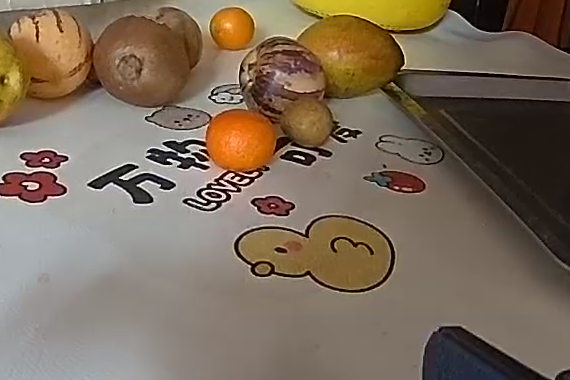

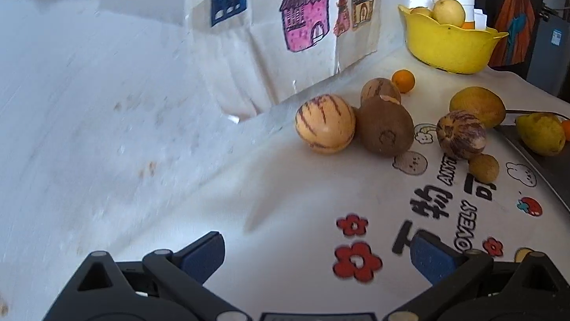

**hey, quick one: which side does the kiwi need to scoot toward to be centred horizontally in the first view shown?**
Right

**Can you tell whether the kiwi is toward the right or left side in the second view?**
Right

